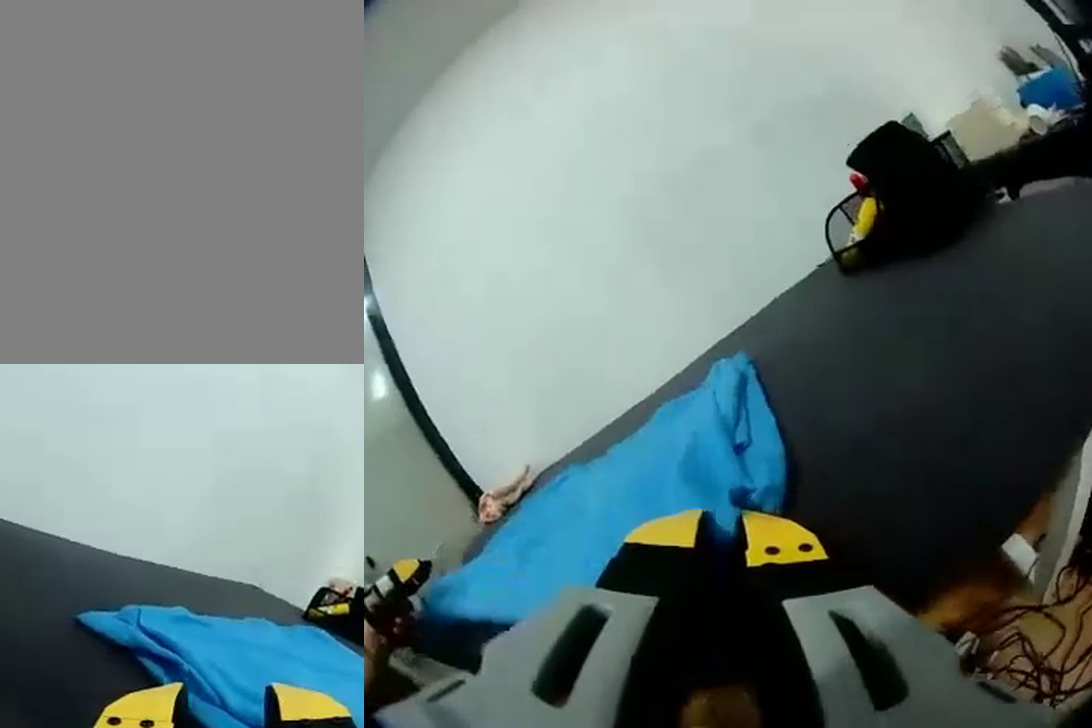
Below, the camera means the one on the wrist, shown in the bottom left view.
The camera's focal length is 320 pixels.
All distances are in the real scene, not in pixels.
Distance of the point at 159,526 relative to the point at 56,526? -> About 25.4 cm.
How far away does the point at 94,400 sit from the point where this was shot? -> The depth is 58.2 cm.
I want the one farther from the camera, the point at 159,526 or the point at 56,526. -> My answer is the point at 159,526.
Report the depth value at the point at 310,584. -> 132.8 cm, roughly.
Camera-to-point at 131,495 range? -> Somewhere near 70.3 cm.
